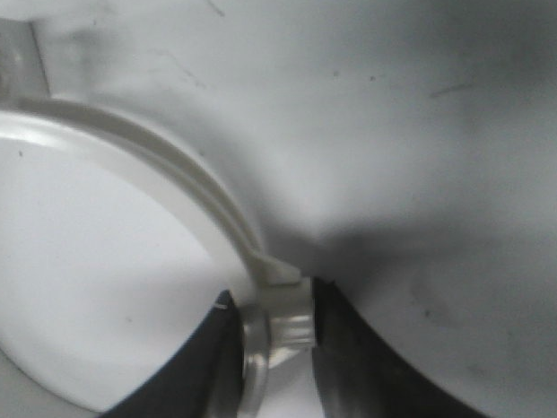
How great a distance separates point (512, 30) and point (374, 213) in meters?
0.05

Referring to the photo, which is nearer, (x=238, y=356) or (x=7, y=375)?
(x=238, y=356)

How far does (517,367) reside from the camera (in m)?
0.12

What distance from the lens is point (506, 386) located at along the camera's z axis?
4.76 inches

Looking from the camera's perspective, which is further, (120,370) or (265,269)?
(120,370)

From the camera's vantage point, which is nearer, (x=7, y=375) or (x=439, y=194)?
(x=439, y=194)

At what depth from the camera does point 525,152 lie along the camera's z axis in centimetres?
10.6

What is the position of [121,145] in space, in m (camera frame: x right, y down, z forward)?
(-0.034, -0.014, 0.095)

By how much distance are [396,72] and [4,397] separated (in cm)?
16.2

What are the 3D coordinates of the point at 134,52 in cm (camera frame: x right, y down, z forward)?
(-3.9, -4.3, 12.0)

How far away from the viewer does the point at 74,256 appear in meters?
0.14

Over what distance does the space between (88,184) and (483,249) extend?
0.11 meters

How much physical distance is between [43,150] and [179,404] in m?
0.10

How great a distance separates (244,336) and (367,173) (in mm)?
51

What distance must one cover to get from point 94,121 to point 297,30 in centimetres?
5.3

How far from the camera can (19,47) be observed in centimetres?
11.8

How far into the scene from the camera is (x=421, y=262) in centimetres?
11.8

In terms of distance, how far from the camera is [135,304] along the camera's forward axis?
0.14 meters

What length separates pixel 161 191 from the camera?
0.10 meters

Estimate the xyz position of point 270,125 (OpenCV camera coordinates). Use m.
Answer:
(-0.002, -0.022, 0.117)

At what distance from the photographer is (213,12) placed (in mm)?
113

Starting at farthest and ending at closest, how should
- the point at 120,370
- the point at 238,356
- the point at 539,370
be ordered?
the point at 120,370 > the point at 539,370 > the point at 238,356

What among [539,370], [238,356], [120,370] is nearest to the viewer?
[238,356]
